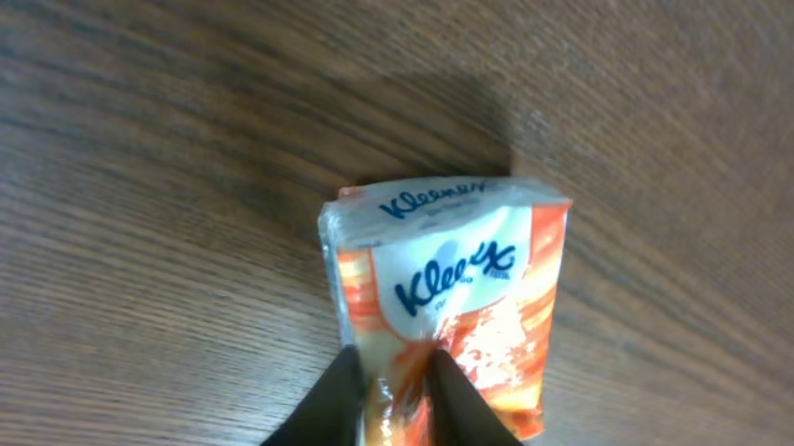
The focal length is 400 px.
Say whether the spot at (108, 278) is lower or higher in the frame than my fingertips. Higher
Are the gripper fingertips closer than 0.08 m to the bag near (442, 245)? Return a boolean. True
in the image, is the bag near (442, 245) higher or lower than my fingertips Higher
